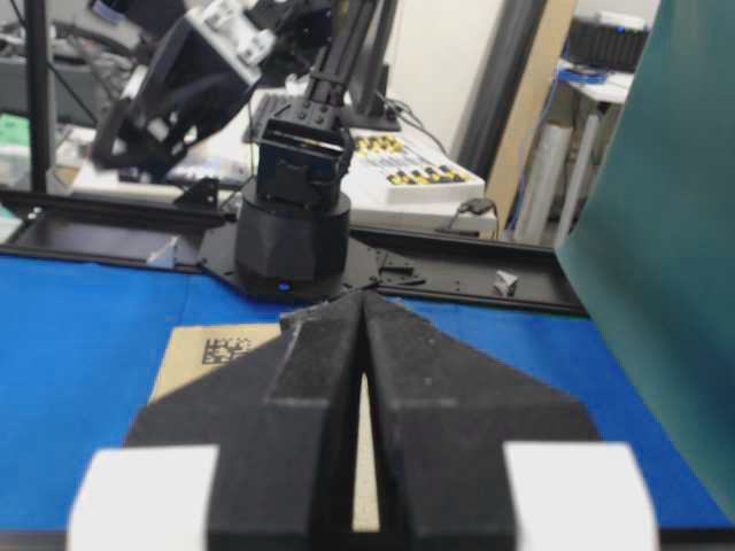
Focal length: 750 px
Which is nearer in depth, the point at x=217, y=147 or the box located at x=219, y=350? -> The box located at x=219, y=350.
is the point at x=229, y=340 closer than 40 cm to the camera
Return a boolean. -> False
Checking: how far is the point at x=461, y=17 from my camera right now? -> About 263.5 cm.
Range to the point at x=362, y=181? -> About 125.4 cm.
